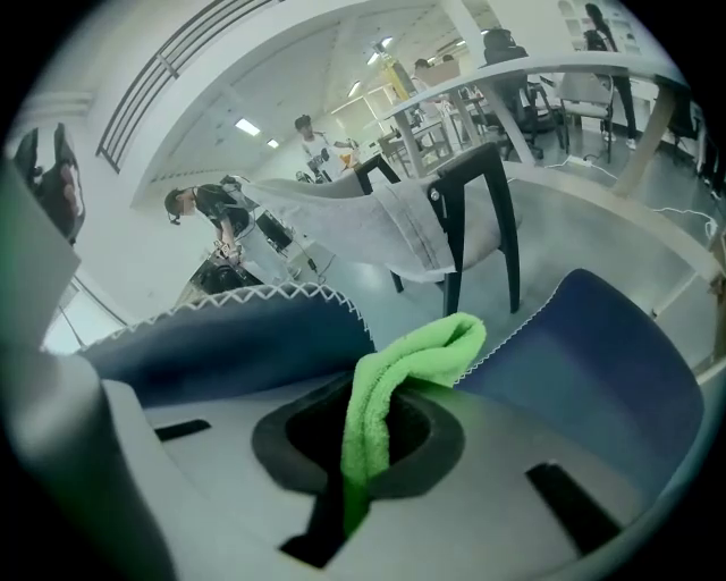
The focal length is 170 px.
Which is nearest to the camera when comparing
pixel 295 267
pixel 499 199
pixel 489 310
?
pixel 499 199

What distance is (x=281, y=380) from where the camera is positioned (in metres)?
0.075

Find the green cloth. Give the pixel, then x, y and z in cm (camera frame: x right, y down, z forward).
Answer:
(402, 369), at (2.1, 4.2, 8.2)

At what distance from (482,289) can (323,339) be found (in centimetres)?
80.1

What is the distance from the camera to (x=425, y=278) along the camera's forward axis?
355 mm

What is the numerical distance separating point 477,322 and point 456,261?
0.675ft

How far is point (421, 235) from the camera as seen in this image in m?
0.216

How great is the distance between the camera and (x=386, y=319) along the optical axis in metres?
0.880

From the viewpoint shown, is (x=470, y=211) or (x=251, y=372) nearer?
(x=251, y=372)

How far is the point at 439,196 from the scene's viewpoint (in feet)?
0.631

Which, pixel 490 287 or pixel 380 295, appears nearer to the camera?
pixel 490 287

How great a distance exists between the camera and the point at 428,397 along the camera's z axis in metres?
0.067

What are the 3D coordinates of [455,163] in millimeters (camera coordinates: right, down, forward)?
(119, -157, 174)

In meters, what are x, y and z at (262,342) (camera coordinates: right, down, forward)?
(-0.043, 0.024, 0.066)

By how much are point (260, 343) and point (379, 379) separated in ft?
0.197

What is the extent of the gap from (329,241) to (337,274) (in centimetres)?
116.2

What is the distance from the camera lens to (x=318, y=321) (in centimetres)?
8.7

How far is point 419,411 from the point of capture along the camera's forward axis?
60 mm
